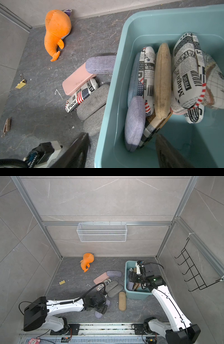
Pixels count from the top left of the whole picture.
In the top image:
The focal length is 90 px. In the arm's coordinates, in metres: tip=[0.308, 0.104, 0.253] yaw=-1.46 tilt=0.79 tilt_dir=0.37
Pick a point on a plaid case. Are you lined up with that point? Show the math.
Plaid case: pixel (151, 127)
Where the gripper would land if lowered vertically: (135, 127)
Gap right in the image ≈ 0.031 m
Gap up in the image ≈ -0.010 m
Image right, in the arm's axes = (cos(yaw), sin(yaw)) = (cos(-1.46), sin(-1.46)) = (0.111, -0.994)
Image up, in the arm's axes = (-sin(yaw), cos(yaw)) = (0.994, 0.111)
Move = gap right * image right + gap up * image up = 0.031 * (0.111, -0.994) + (-0.010) * (0.994, 0.111) = (-0.006, -0.032) m
Target = tip + move = (0.308, 0.104) + (-0.006, -0.032) = (0.302, 0.072) m
Distance to move = sqrt((-0.006)^2 + (-0.032)^2) = 0.033 m
Lined up (within 0.02 m)? 0.033 >= 0.02, so no
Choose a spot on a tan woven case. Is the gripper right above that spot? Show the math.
Tan woven case: pixel (162, 81)
Where the gripper would land if lowered vertically: (135, 127)
Gap right in the image ≈ 0.057 m
Gap up in the image ≈ 0.081 m
Image right, in the arm's axes = (cos(yaw), sin(yaw)) = (cos(-1.46), sin(-1.46)) = (0.111, -0.994)
Image up, in the arm's axes = (-sin(yaw), cos(yaw)) = (0.994, 0.111)
Move = gap right * image right + gap up * image up = 0.057 * (0.111, -0.994) + 0.081 * (0.994, 0.111) = (0.087, -0.048) m
Target = tip + move = (0.308, 0.104) + (0.087, -0.048) = (0.395, 0.056) m
Distance to move = sqrt(0.087^2 + (-0.048)^2) = 0.099 m
Lined up (within 0.02 m)? 0.099 >= 0.02, so no
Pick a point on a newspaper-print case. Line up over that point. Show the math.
Newspaper-print case: pixel (187, 72)
Where the gripper would land if lowered vertically: (135, 127)
Gap right in the image ≈ 0.092 m
Gap up in the image ≈ 0.082 m
Image right, in the arm's axes = (cos(yaw), sin(yaw)) = (cos(-1.46), sin(-1.46)) = (0.111, -0.994)
Image up, in the arm's axes = (-sin(yaw), cos(yaw)) = (0.994, 0.111)
Move = gap right * image right + gap up * image up = 0.092 * (0.111, -0.994) + 0.082 * (0.994, 0.111) = (0.092, -0.082) m
Target = tip + move = (0.308, 0.104) + (0.092, -0.082) = (0.400, 0.022) m
Distance to move = sqrt(0.092^2 + (-0.082)^2) = 0.123 m
Lined up to begin with (within 0.02 m)? 0.123 >= 0.02, so no
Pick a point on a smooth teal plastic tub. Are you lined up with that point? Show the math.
Smooth teal plastic tub: pixel (183, 10)
Where the gripper would land if lowered vertically: (135, 127)
Gap right in the image ≈ 0.104 m
Gap up in the image ≈ 0.203 m
Image right, in the arm's axes = (cos(yaw), sin(yaw)) = (cos(-1.46), sin(-1.46)) = (0.111, -0.994)
Image up, in the arm's axes = (-sin(yaw), cos(yaw)) = (0.994, 0.111)
Move = gap right * image right + gap up * image up = 0.104 * (0.111, -0.994) + 0.203 * (0.994, 0.111) = (0.213, -0.081) m
Target = tip + move = (0.308, 0.104) + (0.213, -0.081) = (0.521, 0.023) m
Distance to move = sqrt(0.213^2 + (-0.081)^2) = 0.228 m
Lined up (within 0.02 m)? 0.228 >= 0.02, so no
